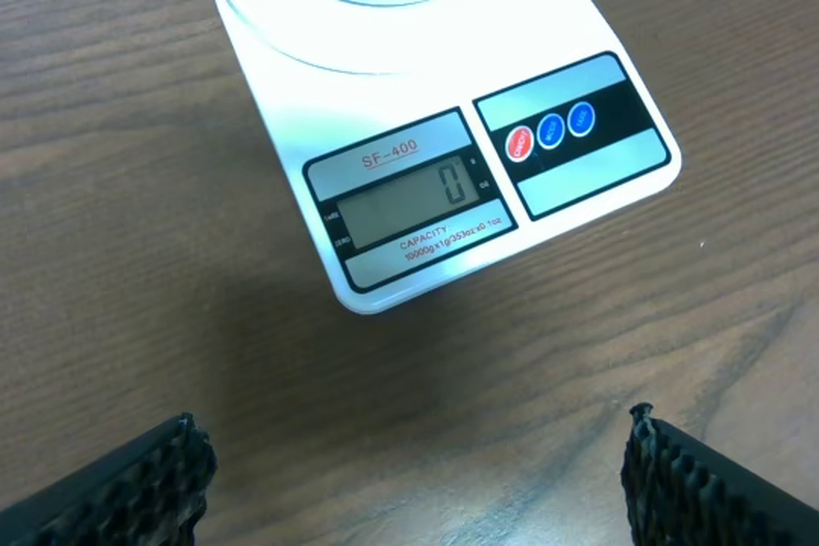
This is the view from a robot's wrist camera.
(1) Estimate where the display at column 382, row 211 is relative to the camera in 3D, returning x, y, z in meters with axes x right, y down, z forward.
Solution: (-0.013, -0.024, 0.187)
